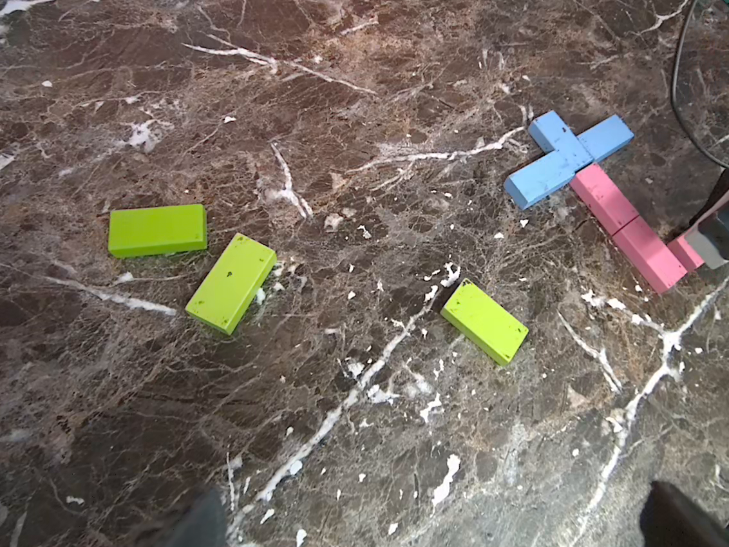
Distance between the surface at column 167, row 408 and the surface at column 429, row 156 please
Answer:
That's roughly 265 mm.
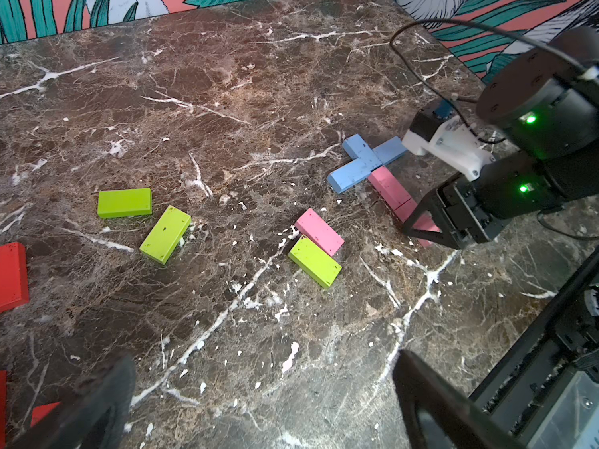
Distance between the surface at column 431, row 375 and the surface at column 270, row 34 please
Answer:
That's roughly 583 mm.
